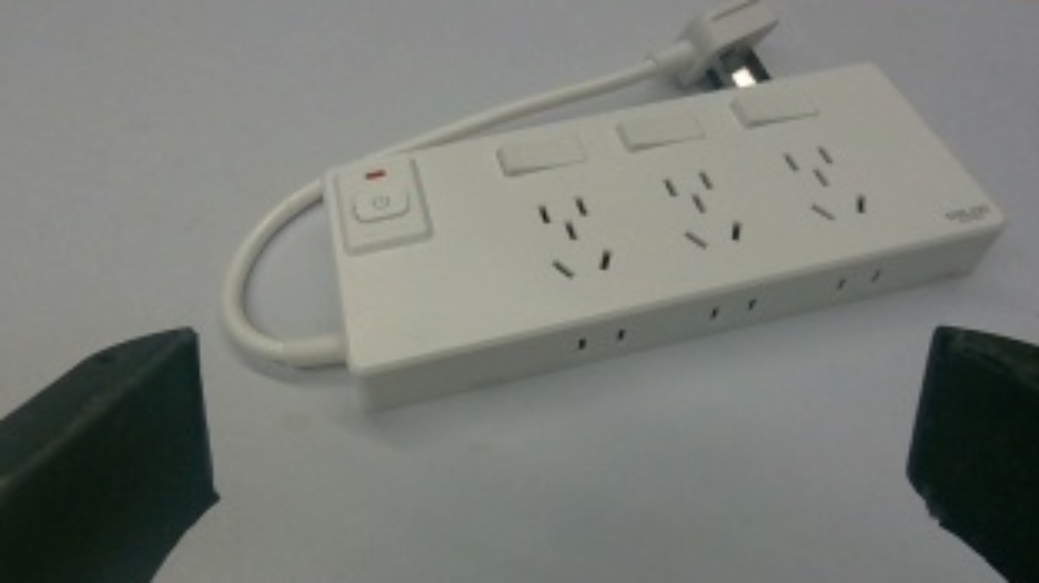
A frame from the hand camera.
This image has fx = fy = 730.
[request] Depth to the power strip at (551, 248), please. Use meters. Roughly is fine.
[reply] about 0.23 m
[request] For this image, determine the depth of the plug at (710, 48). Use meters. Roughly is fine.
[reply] about 0.28 m
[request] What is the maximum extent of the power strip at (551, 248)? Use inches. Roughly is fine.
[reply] about 8 in
